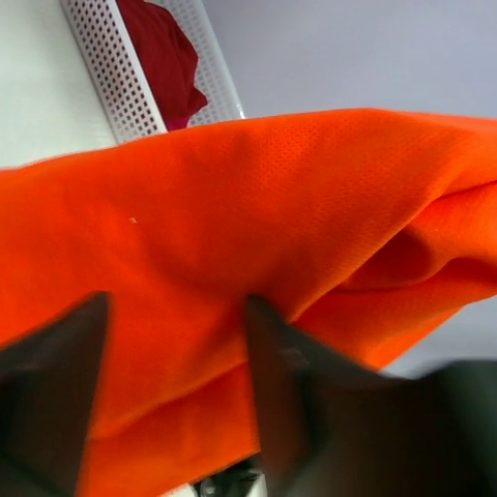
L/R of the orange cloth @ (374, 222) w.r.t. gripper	right
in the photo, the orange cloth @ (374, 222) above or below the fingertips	above
